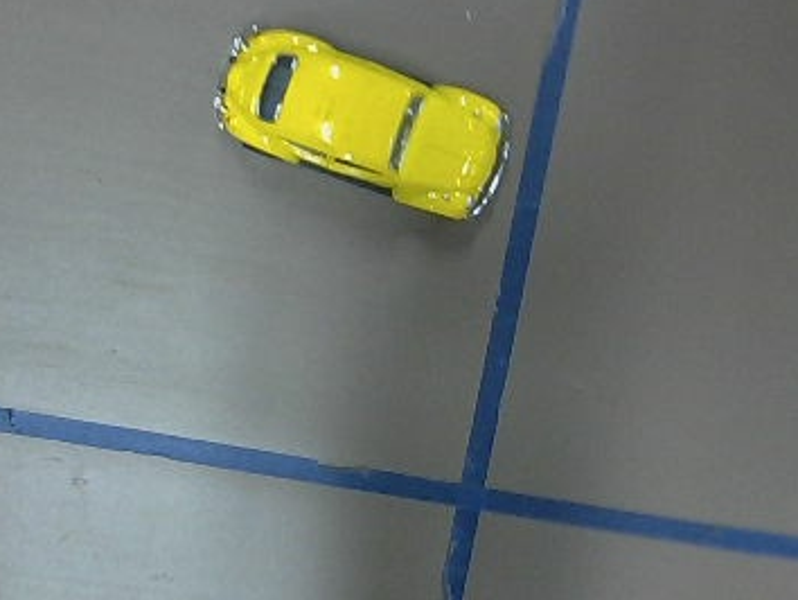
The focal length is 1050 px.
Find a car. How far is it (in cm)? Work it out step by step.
Location: (309, 104)
Opposite edges: (226, 73), (501, 169)
Apparent span = sqrt((501 - 226)**2 + (169 - 73)**2) = 291 px
Actual span ~ 12.5 cm
Depth = focal length * actual span / apparent span = 1050 * 12.5 / 291 = 45.1 cm
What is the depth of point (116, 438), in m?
0.491
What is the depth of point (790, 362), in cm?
48.1
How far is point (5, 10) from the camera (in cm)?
46.6
